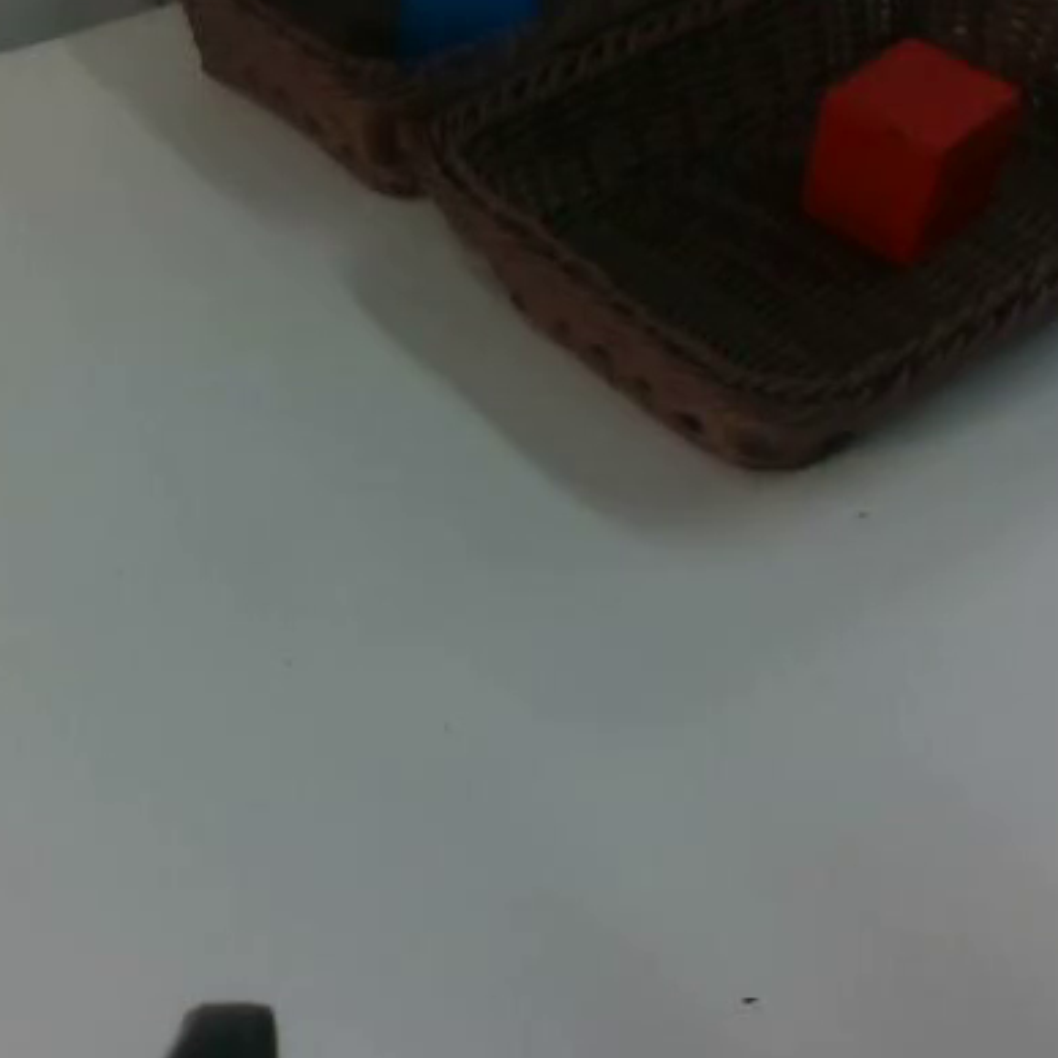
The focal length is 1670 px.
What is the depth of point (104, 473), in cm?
55.9
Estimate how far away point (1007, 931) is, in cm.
44.1
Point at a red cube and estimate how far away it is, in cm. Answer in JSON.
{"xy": [917, 134], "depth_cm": 55.9}
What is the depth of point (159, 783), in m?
0.478
